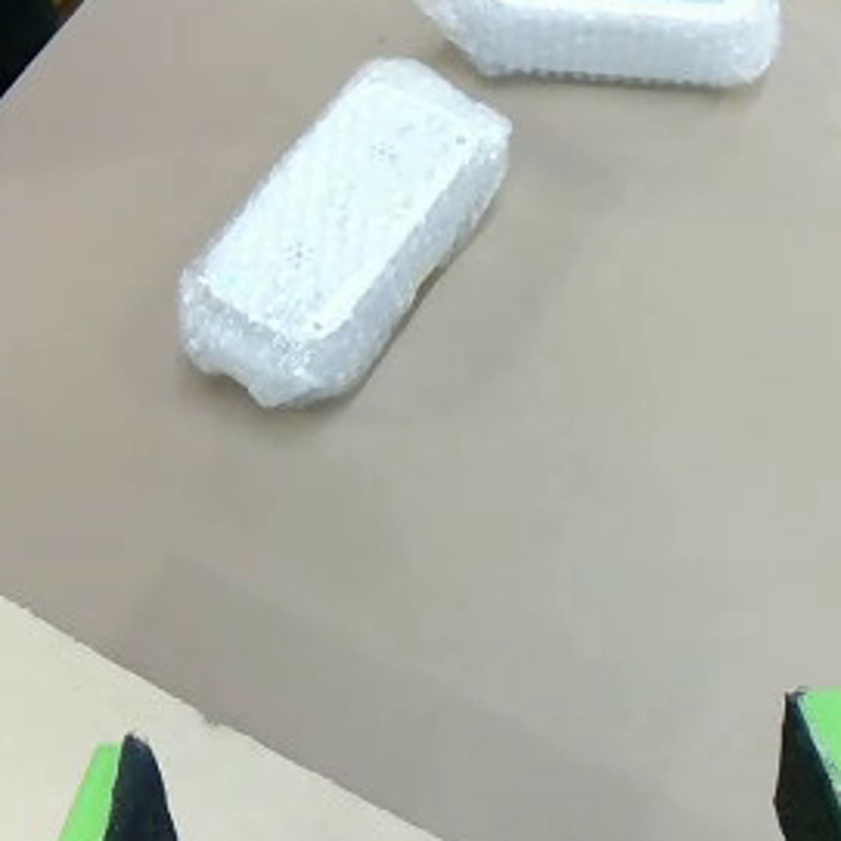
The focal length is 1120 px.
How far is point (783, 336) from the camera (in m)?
0.51
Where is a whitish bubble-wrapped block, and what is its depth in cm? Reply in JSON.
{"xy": [293, 302], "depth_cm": 46.8}
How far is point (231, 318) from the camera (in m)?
0.47
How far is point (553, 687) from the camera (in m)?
0.45
